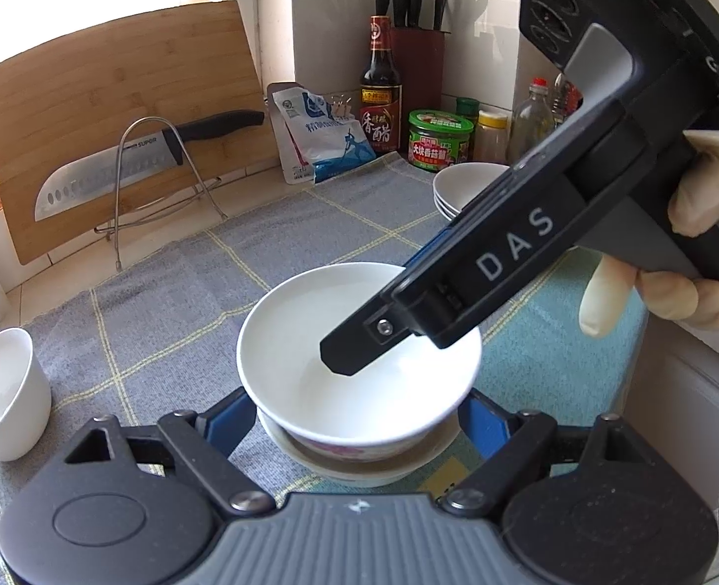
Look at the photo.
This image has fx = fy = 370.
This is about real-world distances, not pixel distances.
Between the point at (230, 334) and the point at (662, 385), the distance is 23.5 in.
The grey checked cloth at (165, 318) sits 11.5 in from the camera.
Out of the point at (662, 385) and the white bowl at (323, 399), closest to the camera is the white bowl at (323, 399).
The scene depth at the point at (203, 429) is 3.9 in.
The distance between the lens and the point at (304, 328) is 7.1 in.
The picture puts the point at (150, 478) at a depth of 2.4 in.
